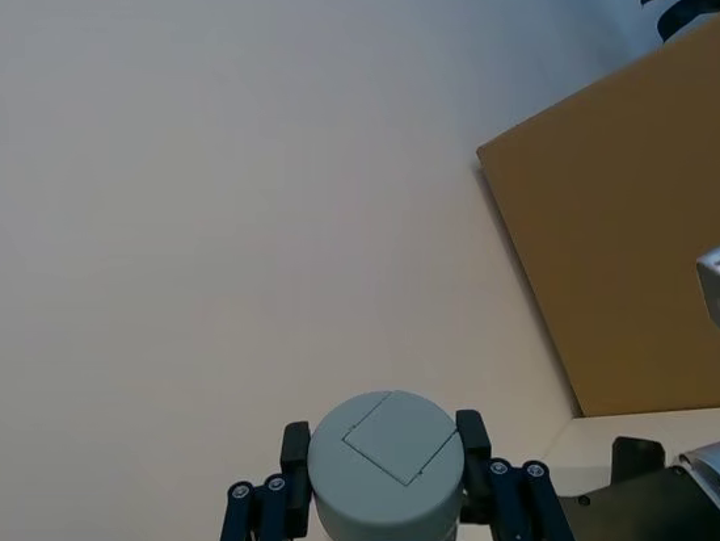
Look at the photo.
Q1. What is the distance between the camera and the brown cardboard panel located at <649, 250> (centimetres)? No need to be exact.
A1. 76

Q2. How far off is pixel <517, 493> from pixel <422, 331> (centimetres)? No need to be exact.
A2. 61

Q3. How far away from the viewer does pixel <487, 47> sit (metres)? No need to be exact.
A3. 1.10

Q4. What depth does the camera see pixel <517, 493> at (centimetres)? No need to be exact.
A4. 13

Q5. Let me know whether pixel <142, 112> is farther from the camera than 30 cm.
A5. Yes.

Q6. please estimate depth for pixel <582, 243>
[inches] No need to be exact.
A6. 33

